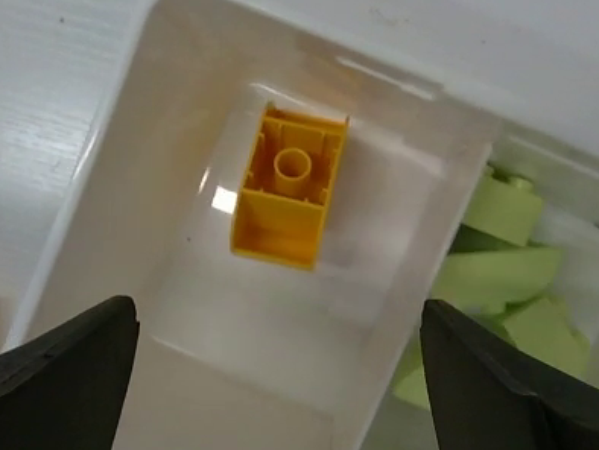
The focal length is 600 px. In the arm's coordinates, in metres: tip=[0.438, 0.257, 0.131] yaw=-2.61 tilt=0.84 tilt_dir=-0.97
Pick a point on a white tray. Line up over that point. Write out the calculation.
White tray: at (166, 318)
Spot straight below the gripper: (307, 272)
Offset right in the image ~ -0.062 m
Offset up in the image ~ -0.020 m
Image right, in the arm's axes = (cos(yaw), sin(yaw)) = (cos(-2.61), sin(-2.61)) = (-0.862, -0.507)
Image up, in the arm's axes = (-sin(yaw), cos(yaw)) = (0.507, -0.862)
Move = offset right * image right + offset up * image up = -0.062 * (-0.862, -0.507) + (-0.020) * (0.507, -0.862) = (0.043, 0.049) m
Target = tip + move = (0.438, 0.257) + (0.043, 0.049) = (0.481, 0.306) m
Distance to move = sqrt(0.043**2 + 0.049**2) = 0.065 m
Lined up already (within 0.02 m)? 0.065 >= 0.02, so no
